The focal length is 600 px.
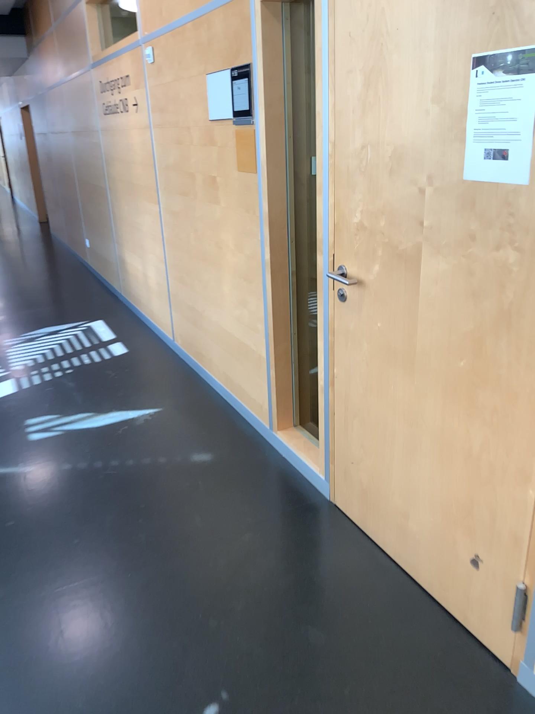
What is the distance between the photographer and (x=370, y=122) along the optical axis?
1863mm

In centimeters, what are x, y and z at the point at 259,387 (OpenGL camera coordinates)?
(-4, -20, -313)

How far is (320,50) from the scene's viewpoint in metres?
2.00

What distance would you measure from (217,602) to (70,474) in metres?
1.15

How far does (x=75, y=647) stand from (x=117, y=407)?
1.77 m

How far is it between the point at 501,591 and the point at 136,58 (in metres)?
3.81

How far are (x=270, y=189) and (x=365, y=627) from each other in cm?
178

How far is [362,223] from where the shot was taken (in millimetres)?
2006

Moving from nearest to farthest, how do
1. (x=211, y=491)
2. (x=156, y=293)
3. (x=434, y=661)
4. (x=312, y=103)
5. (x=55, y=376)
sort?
1. (x=434, y=661)
2. (x=312, y=103)
3. (x=211, y=491)
4. (x=55, y=376)
5. (x=156, y=293)

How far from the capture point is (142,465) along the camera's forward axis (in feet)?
9.58

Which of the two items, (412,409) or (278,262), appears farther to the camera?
(278,262)

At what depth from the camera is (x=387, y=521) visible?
222 centimetres

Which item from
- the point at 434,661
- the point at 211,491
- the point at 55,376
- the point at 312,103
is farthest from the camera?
the point at 55,376

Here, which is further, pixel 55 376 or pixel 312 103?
pixel 55 376

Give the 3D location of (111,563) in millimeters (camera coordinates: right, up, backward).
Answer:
(-591, -817, -2271)

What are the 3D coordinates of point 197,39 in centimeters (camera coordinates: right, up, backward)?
(-34, 155, -299)

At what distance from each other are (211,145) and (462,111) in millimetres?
1770

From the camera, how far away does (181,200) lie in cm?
362

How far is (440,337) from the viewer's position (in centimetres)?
176

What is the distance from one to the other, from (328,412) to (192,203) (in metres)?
1.65

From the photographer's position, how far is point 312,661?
182cm

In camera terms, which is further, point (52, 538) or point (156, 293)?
point (156, 293)

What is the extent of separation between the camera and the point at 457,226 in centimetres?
161
